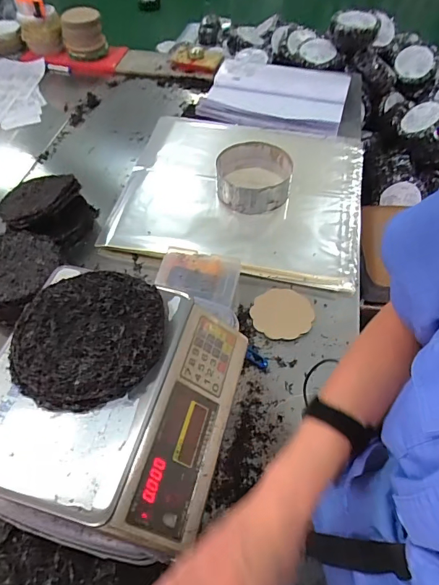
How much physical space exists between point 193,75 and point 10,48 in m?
0.72

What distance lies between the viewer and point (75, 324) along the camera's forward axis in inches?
22.04

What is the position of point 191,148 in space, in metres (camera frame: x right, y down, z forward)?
(-0.086, -0.449, 1.268)

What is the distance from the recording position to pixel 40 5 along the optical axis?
1462 millimetres

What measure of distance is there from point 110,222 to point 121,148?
0.36 metres

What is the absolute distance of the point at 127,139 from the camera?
1.39 m

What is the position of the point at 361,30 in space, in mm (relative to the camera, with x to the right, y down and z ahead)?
(651, -1201, 1861)

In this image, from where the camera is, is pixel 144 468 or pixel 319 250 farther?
pixel 319 250

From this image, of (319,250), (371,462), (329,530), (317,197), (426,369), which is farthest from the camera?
(317,197)

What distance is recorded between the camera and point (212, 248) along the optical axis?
0.98 m

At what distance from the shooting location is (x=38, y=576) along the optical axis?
63.0 centimetres

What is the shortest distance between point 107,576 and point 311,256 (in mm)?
774

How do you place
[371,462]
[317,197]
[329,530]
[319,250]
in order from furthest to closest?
[317,197] → [319,250] → [329,530] → [371,462]

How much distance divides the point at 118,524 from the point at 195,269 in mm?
569

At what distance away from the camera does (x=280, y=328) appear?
139.0 centimetres

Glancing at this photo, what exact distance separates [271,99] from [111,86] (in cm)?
62.2

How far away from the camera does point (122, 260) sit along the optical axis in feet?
3.45

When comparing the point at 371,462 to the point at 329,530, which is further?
the point at 329,530

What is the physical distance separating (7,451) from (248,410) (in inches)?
17.59

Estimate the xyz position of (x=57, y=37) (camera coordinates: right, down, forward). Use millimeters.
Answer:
(-620, -975, 1551)

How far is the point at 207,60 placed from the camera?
166.5 cm

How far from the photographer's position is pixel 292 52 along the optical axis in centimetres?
194.7

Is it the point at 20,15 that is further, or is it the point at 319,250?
the point at 20,15
